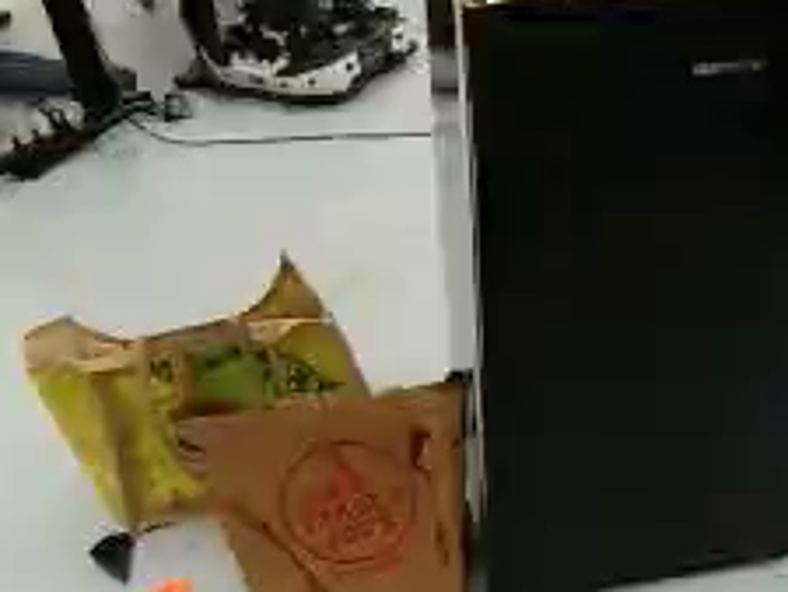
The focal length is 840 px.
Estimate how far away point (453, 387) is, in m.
1.053
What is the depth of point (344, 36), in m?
2.617
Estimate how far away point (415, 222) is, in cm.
200.6
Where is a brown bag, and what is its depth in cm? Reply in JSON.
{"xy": [351, 506], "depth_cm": 108.7}
